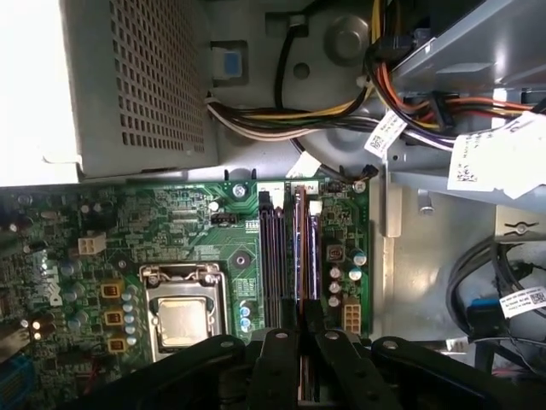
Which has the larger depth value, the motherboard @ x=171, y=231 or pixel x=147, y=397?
The motherboard @ x=171, y=231, I'd say.

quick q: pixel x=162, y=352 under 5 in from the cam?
no

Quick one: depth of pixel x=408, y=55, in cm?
13.8 cm from the camera.

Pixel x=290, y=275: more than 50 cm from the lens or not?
no

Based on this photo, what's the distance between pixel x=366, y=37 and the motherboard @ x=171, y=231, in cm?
Approximately 16.8 cm.

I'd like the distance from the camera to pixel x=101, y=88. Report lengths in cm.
I'd estimate 6.9 cm.

